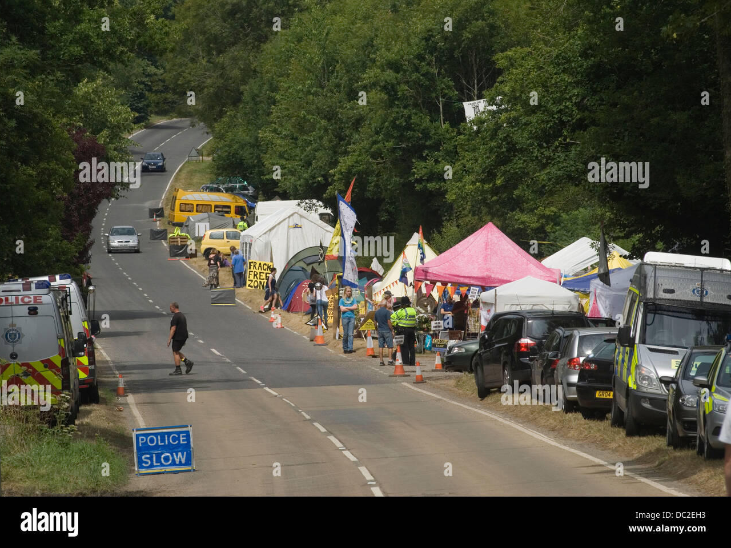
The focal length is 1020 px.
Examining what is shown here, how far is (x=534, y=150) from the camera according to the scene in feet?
87.8

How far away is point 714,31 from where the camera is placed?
18905 mm

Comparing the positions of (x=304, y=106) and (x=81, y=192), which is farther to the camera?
(x=304, y=106)

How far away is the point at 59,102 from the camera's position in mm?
20268

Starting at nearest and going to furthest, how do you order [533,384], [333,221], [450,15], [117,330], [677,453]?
[677,453] → [533,384] → [117,330] → [450,15] → [333,221]

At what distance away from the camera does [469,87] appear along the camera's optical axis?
54169mm

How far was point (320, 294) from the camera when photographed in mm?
36715

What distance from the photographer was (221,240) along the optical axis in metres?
58.6

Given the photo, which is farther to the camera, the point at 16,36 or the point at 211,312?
the point at 211,312

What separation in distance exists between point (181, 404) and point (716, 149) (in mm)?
12144

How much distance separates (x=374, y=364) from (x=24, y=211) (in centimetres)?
1299

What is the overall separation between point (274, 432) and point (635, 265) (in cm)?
1403

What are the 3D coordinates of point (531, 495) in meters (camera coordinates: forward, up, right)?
(11.30, -2.45, 1.84)

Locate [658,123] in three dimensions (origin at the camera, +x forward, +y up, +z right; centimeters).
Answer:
(2123, 313, 608)

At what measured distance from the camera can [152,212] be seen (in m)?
79.2

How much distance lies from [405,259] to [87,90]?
17.1 m

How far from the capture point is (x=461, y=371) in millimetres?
26537

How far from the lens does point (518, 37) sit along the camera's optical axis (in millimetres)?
52299

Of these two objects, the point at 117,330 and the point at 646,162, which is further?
the point at 117,330

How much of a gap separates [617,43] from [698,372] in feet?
35.2

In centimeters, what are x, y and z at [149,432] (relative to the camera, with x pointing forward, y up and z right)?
(1411, -219, -299)

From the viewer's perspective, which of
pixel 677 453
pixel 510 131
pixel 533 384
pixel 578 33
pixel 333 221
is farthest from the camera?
pixel 333 221

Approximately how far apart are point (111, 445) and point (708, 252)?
14598mm
